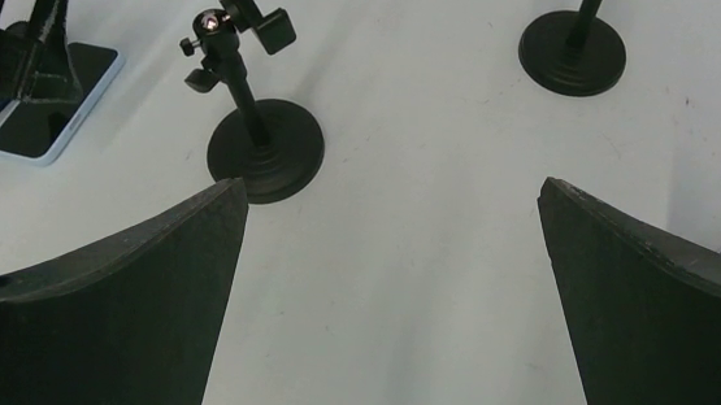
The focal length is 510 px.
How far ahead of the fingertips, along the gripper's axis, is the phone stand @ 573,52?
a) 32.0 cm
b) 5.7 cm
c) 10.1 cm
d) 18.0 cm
a) 32.0 cm
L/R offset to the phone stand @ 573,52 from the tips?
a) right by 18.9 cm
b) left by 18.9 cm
a) right by 18.9 cm
